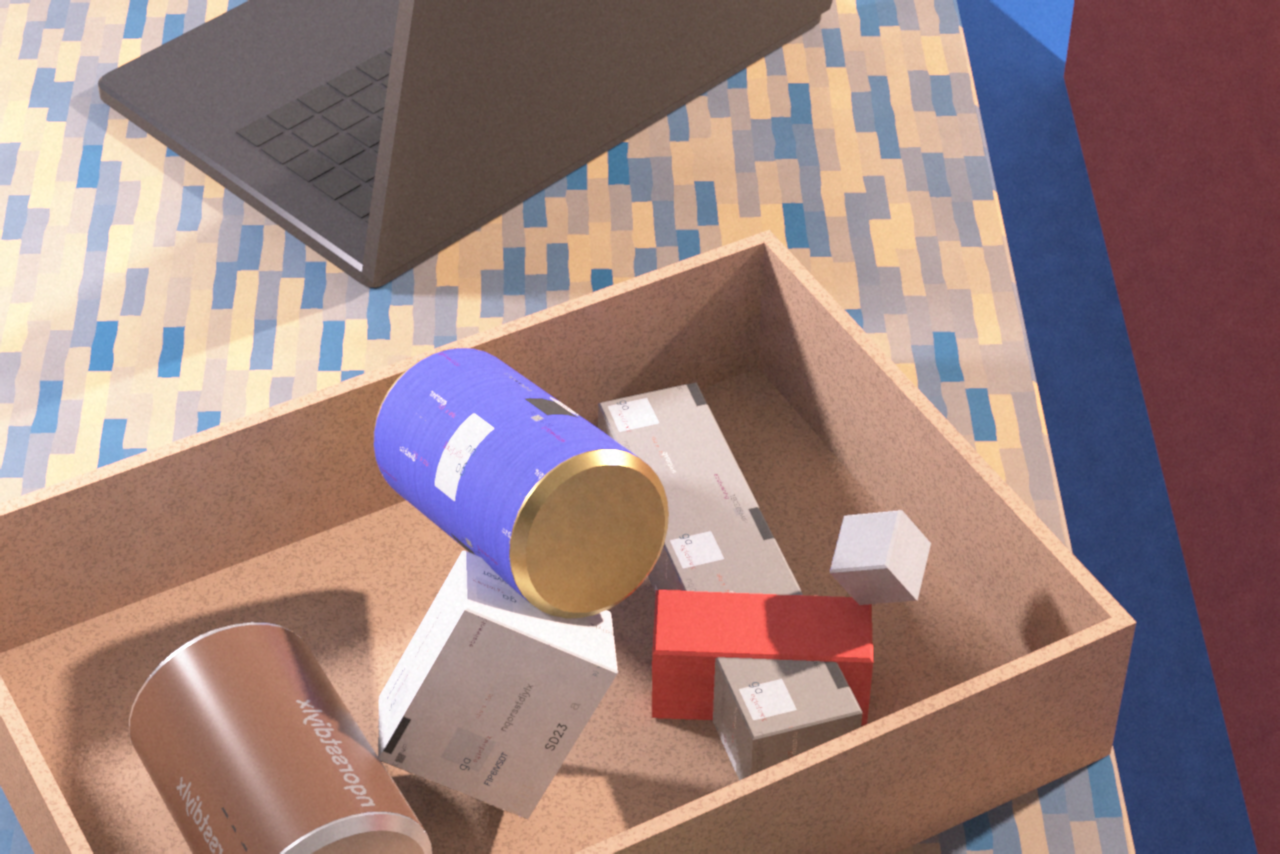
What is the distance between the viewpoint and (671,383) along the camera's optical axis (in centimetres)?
119.7

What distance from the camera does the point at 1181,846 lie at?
2200mm

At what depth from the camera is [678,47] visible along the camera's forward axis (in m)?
1.32

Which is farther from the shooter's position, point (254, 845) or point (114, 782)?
point (114, 782)

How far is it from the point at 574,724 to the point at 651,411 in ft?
0.61

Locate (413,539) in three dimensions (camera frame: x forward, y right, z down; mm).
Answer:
(1141, -94, 47)

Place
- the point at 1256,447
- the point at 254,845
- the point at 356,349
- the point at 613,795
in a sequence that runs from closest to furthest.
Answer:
1. the point at 254,845
2. the point at 613,795
3. the point at 356,349
4. the point at 1256,447

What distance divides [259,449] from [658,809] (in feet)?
0.71

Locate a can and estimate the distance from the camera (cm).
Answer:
[521,482], 98.5 cm

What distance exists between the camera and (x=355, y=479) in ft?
3.72

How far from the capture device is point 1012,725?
3.327 ft

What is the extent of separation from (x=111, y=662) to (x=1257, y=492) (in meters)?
1.29

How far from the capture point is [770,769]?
3.152 ft

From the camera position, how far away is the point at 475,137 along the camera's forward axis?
123.0 cm

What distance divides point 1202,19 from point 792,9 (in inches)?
40.79

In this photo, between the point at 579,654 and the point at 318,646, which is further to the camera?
the point at 318,646

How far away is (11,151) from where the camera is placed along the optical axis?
1335mm

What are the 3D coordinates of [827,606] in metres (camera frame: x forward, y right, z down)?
(1.062, 0.072, 0.069)
